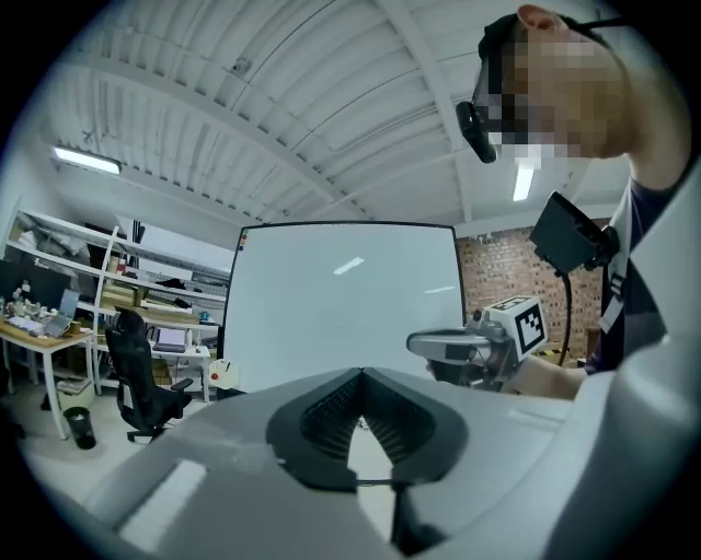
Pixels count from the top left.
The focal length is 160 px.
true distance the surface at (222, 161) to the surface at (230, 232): 1.53 metres
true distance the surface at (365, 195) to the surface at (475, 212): 1.69 metres
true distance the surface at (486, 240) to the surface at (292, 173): 2.58 metres
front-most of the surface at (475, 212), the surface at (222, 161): The surface at (222, 161)
